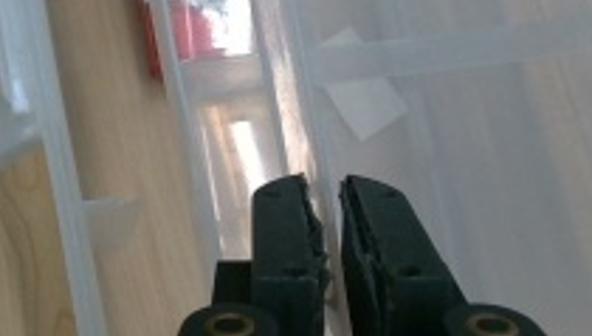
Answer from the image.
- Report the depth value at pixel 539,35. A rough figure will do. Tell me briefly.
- The estimated depth of pixel 539,35 from the camera is 22 cm.
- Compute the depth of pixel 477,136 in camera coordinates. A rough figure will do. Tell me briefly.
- From the lens, pixel 477,136 is about 21 cm away.
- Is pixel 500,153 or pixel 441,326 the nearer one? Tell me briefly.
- In the depth comparison of pixel 500,153 and pixel 441,326, the closer one is pixel 441,326.
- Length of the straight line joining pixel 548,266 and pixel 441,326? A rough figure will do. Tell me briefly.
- In the real scene, pixel 548,266 and pixel 441,326 are separated by 15 cm, point to point.
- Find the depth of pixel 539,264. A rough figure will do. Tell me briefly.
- In this image, the depth of pixel 539,264 is roughly 21 cm.
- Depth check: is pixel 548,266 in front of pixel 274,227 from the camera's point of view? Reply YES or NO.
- NO
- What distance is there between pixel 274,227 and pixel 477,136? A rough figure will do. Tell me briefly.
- Pixel 477,136 lies at a distance from pixel 274,227 of about 13 cm.
